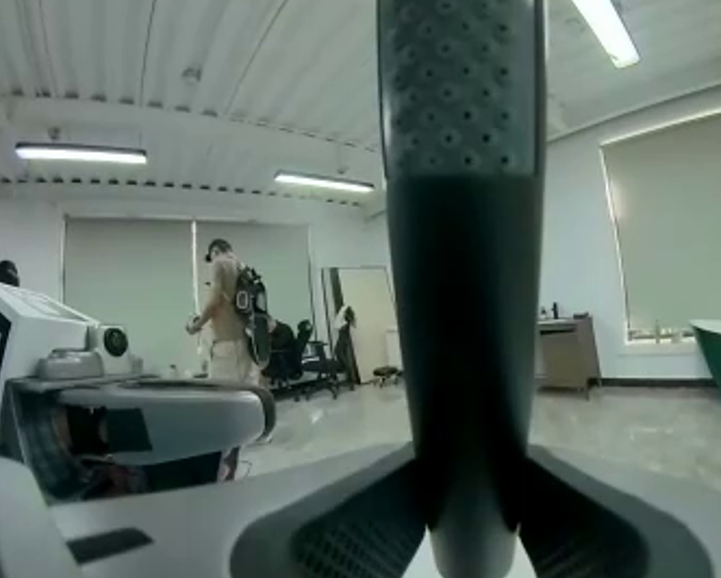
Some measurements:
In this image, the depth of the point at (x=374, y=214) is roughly 5.918 meters.
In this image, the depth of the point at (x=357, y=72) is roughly 2.476 meters.
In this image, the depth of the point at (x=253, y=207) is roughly 5.214 meters.
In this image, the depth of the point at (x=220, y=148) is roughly 3.689 meters.
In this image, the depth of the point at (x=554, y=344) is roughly 2.819 meters.
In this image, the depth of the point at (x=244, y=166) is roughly 4.231 meters.
